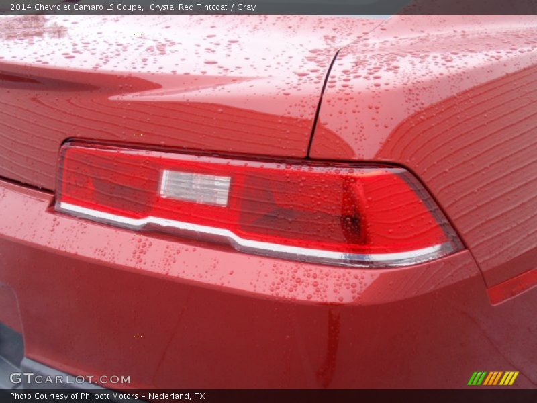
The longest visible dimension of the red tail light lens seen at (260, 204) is 45.0 centimetres.
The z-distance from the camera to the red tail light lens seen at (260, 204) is 97.4 centimetres.
